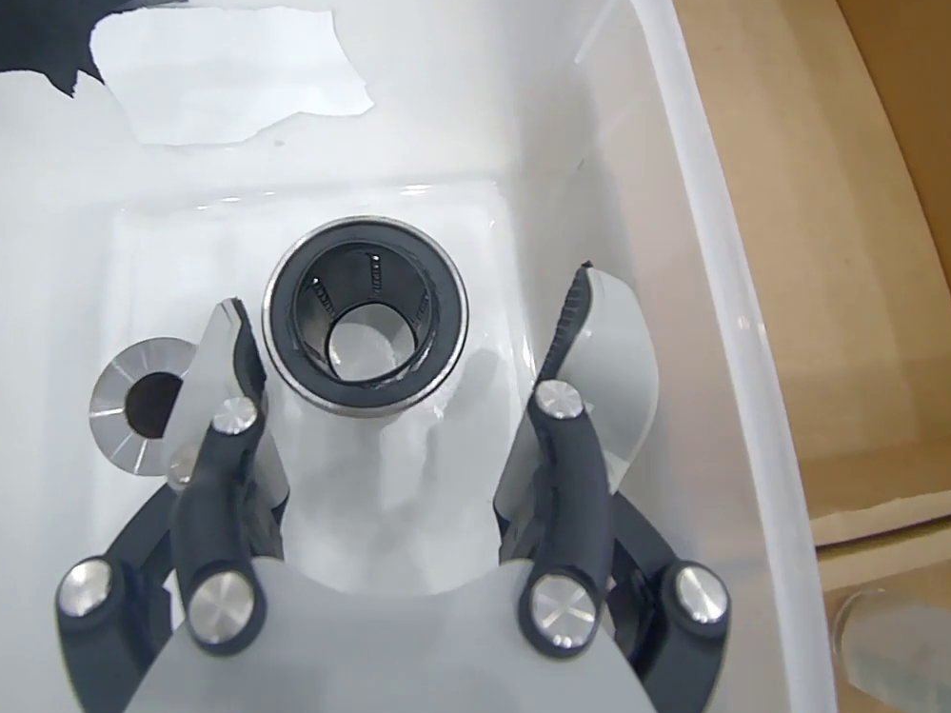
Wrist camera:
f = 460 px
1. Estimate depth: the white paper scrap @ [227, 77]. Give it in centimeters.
Roughly 13.1 centimeters
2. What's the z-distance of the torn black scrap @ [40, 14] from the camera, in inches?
Roughly 4.2 inches
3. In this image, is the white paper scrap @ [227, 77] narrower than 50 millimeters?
No
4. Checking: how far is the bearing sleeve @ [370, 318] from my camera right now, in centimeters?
Roughly 18.3 centimeters
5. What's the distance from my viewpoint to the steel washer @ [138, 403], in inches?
Roughly 5.0 inches
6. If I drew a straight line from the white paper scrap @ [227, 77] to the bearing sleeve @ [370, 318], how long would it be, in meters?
Roughly 0.097 meters
